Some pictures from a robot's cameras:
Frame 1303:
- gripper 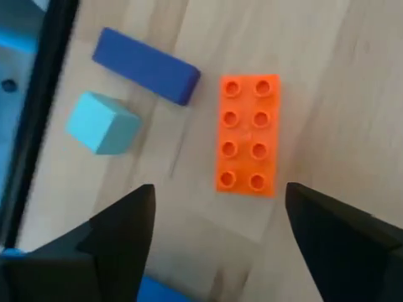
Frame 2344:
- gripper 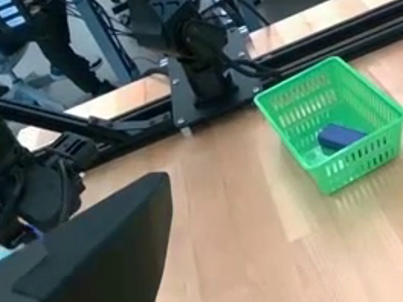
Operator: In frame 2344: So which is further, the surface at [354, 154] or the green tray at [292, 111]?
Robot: the green tray at [292, 111]
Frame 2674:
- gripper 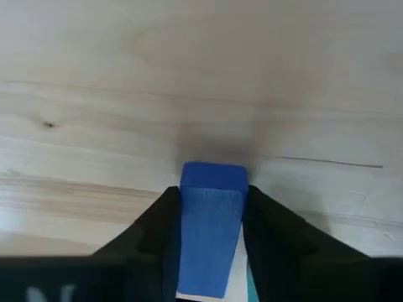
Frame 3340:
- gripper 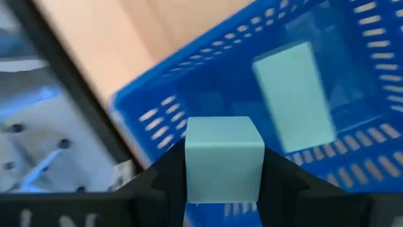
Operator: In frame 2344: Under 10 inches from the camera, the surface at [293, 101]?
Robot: no
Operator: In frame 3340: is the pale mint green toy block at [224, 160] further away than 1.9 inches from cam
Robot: yes
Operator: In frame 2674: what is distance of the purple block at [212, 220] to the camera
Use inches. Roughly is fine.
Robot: ~4 inches
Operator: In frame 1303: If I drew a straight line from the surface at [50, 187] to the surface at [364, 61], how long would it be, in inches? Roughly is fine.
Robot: ~9 inches
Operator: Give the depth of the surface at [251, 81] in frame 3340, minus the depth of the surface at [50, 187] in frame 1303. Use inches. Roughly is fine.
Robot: -2 inches
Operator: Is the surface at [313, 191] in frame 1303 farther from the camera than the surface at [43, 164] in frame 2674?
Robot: no
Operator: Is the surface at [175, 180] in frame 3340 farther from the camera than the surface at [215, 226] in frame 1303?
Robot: no
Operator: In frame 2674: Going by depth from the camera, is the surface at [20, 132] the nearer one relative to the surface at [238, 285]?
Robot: yes
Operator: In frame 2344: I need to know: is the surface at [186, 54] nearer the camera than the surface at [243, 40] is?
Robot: yes
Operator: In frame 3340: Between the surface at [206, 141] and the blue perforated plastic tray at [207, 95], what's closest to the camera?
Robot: the surface at [206, 141]
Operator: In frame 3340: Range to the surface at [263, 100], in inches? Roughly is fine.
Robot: ~6 inches
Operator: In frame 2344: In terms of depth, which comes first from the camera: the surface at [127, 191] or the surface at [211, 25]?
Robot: the surface at [127, 191]
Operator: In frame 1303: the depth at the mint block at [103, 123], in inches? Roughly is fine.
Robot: ~6 inches
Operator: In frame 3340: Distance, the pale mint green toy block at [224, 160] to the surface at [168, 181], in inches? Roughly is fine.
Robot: ~1 inch
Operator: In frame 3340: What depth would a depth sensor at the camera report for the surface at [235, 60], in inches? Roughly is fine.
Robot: ~6 inches
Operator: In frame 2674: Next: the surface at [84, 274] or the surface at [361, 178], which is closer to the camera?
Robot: the surface at [84, 274]
